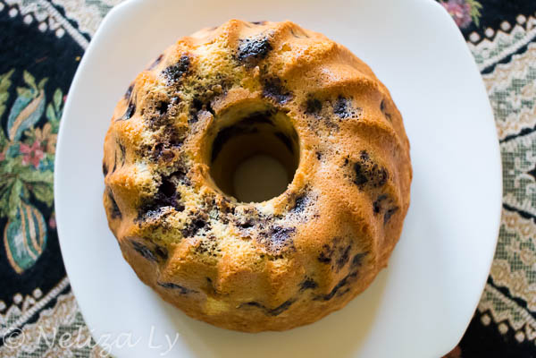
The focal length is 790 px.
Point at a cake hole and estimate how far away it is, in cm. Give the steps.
Pixel: (254, 155)
Edge pixels: (235, 198), (273, 110)
Span in pixels = sqrt((273 - 235)**2 + (198 - 110)**2) = 96 px
Real span ~ 7.6 cm
Depth = focal length * real span / span in pixels = 790 * 7.6 / 96 = 62.5 cm
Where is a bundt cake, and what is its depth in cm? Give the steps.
Pixel: (239, 124)
Edge pixels: (205, 30), (306, 323)
Span in pixels = sqrt((306 - 205)**2 + (323 - 30)**2) = 310 px
Real span ~ 21.9 cm
Depth = focal length * real span / span in pixels = 790 * 21.9 / 310 = 55.8 cm
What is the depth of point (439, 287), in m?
0.63
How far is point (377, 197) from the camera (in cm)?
56.1
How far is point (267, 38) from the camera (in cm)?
56.6
